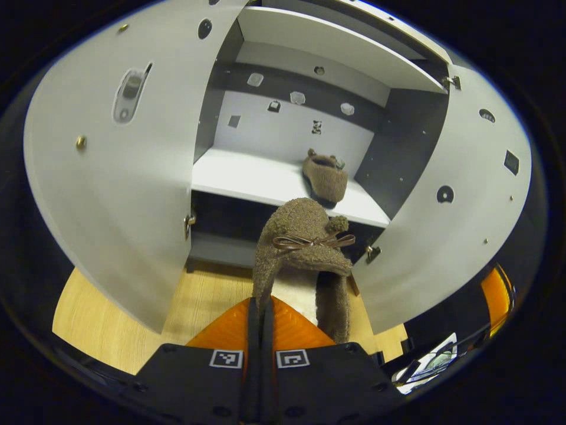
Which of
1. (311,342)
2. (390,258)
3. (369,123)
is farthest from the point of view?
(369,123)

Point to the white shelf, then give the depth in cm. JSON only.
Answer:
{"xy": [248, 177], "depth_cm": 37.0}

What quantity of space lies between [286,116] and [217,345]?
0.55m

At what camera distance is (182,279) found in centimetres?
43.1

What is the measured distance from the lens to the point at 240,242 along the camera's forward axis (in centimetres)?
46.2

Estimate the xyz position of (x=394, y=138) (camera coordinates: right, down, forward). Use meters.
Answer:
(0.336, -0.244, 0.444)

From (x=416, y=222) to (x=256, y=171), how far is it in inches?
15.13

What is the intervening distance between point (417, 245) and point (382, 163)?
294 mm

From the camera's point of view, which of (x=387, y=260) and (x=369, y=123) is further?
(x=369, y=123)

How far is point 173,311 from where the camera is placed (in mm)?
344

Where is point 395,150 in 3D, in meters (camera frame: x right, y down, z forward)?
(0.328, -0.198, 0.446)

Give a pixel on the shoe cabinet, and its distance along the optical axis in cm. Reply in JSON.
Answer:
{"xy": [289, 135], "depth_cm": 49.7}

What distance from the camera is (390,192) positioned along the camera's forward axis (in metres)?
0.46

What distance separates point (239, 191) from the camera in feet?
1.02

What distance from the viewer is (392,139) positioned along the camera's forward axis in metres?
0.45

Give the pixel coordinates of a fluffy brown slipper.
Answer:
(304, 248)

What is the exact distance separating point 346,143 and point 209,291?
635 mm

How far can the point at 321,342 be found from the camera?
2.75 inches

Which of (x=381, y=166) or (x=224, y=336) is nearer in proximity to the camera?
(x=224, y=336)

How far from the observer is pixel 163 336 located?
0.28 metres
